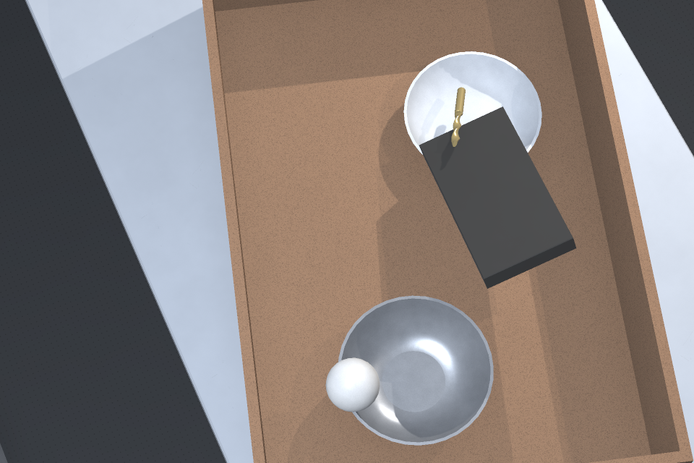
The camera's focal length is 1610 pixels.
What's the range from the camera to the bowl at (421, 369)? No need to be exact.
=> 1.6 meters or so.
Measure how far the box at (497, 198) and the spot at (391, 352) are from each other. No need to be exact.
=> Roughly 0.2 meters.
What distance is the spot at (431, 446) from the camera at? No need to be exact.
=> It's 1.6 meters away.
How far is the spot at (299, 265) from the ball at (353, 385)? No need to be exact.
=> About 0.2 meters.
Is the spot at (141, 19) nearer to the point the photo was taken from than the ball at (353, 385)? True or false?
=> False.
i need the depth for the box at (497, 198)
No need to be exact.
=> I'd estimate 1.6 meters.
